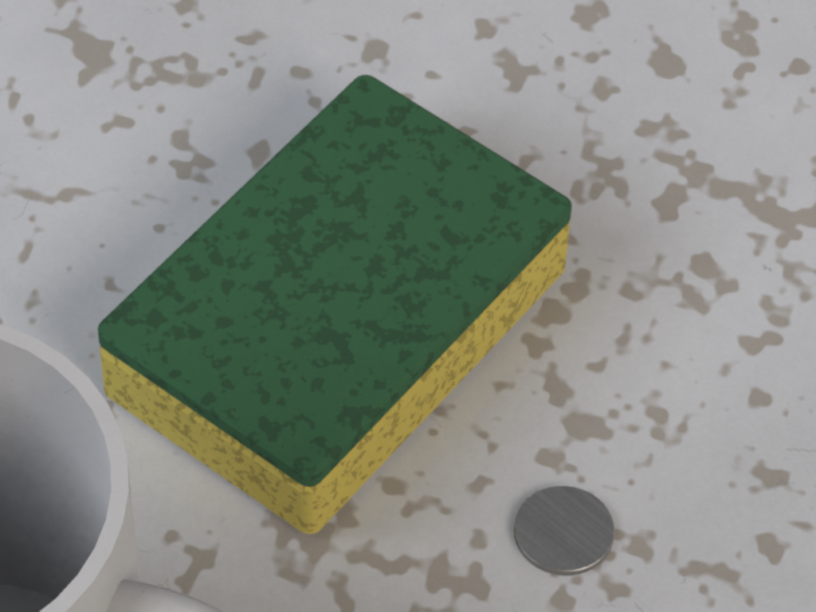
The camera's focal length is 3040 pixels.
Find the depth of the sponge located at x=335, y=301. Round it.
~63 cm
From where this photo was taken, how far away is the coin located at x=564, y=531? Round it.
~63 cm
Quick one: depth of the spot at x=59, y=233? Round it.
~67 cm
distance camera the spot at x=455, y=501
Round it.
~63 cm
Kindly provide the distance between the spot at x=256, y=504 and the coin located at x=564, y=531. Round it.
~6 cm
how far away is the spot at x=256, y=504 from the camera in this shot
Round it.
~63 cm
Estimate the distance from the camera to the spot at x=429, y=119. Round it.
~66 cm
